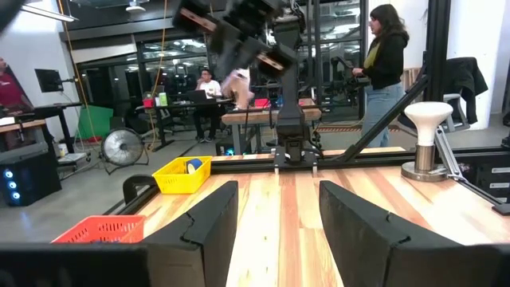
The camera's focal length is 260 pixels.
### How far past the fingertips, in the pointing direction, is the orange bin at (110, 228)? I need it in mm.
268mm ahead.

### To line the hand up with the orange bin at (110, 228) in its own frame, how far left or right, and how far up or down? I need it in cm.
The gripper should go 26.3cm to the left and 22.8cm down.

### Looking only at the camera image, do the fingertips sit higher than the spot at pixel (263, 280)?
Yes.

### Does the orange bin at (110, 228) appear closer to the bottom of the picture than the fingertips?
Yes.

